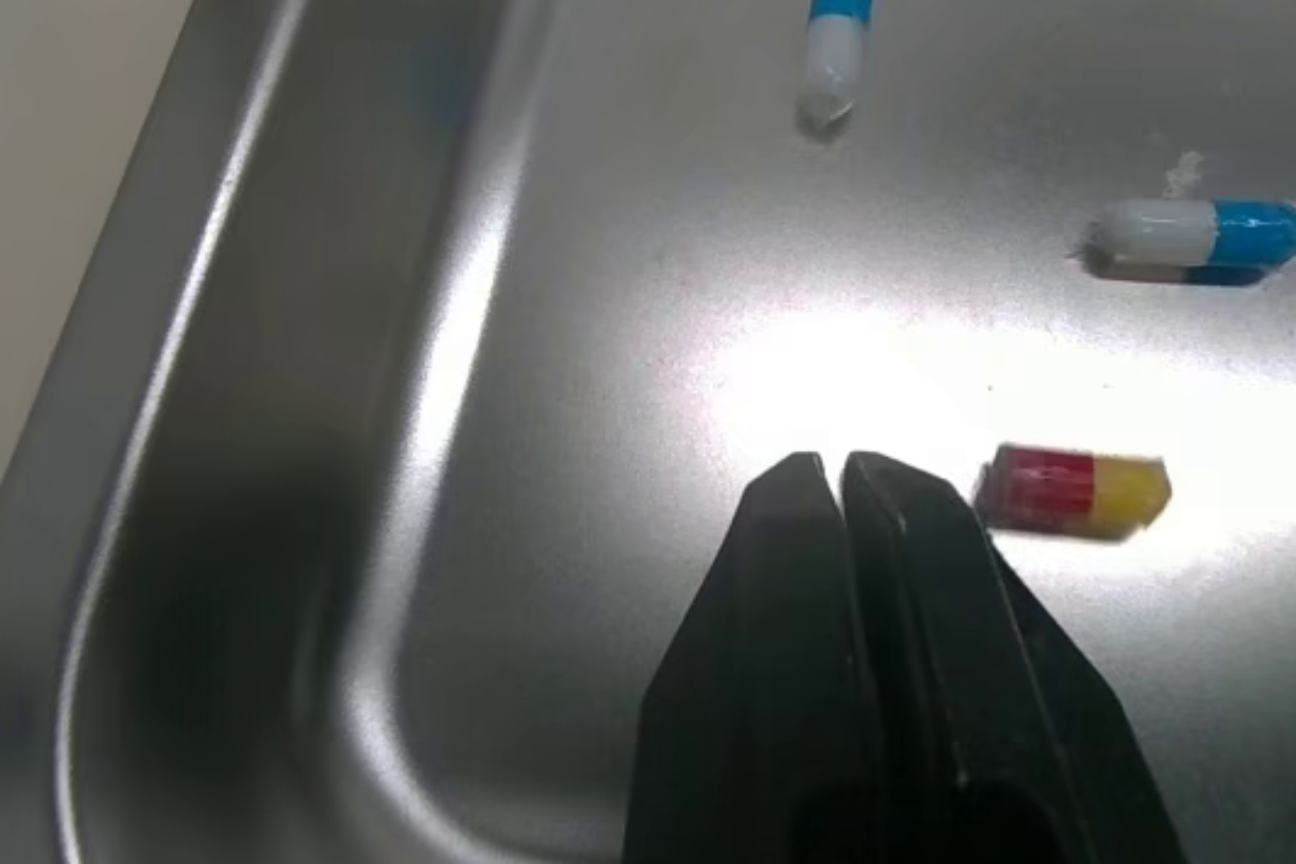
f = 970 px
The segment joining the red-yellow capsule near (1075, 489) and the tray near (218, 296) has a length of 8.8 cm.
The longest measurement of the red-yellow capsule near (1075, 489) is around 2.0 cm.
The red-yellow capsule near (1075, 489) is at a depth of 10.3 cm.
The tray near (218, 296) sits 9.0 cm from the camera.
